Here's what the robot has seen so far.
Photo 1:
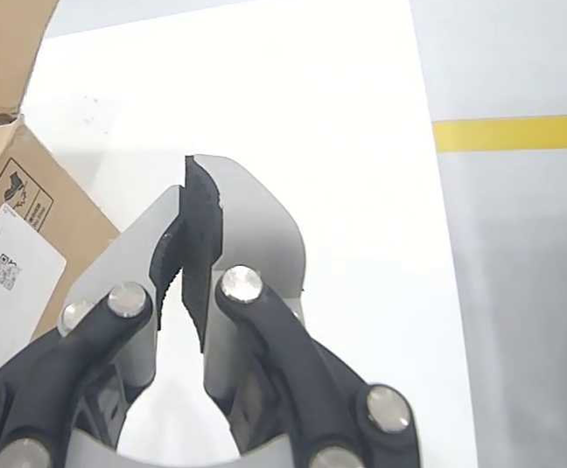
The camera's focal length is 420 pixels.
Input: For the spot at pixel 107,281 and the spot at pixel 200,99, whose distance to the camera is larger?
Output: The spot at pixel 200,99 is the more distant one.
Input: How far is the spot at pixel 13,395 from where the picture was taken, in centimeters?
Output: The camera is 6.7 cm from the spot at pixel 13,395.
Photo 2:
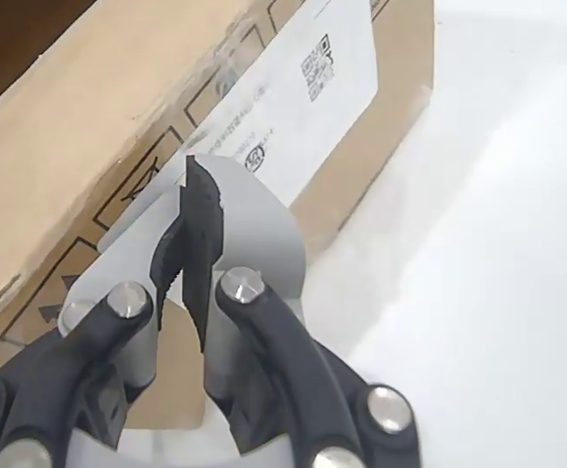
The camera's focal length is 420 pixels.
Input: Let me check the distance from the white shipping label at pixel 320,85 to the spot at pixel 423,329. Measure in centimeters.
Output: I get 12.4 cm.
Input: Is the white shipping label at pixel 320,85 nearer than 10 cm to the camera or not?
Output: no
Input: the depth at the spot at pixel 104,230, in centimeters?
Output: 11.1 cm, roughly.
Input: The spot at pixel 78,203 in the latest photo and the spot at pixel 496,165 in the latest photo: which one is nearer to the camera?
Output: The spot at pixel 78,203 in the latest photo, by the look of it.
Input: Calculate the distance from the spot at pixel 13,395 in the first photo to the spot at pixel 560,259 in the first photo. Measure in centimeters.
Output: My estimate is 106.2 cm.
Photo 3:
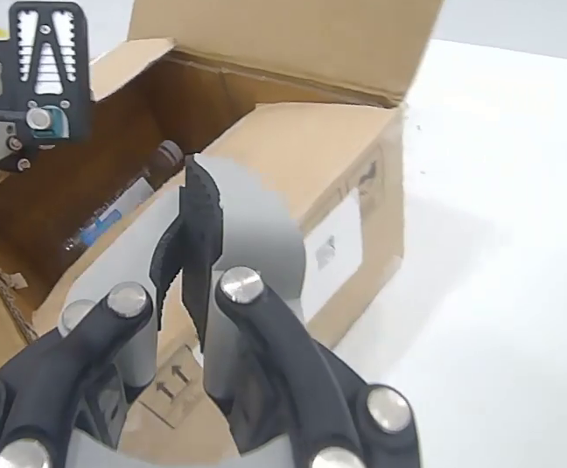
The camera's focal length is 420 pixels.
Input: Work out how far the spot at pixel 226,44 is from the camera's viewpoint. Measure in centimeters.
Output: Estimated at 33.4 cm.
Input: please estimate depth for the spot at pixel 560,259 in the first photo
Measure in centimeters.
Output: Maybe 95.0 cm.
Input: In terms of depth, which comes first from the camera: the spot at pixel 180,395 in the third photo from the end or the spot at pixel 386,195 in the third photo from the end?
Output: The spot at pixel 180,395 in the third photo from the end is the nearer one.
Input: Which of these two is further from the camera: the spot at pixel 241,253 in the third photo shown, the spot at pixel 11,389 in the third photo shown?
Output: The spot at pixel 241,253 in the third photo shown is further.
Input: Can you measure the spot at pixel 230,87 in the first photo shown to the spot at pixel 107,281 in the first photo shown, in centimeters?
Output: My estimate is 39.6 cm.
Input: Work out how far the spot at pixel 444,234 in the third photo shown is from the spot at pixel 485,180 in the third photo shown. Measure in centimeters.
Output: About 7.2 cm.
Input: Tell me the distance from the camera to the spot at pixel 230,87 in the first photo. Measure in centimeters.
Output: The depth is 44.6 cm.
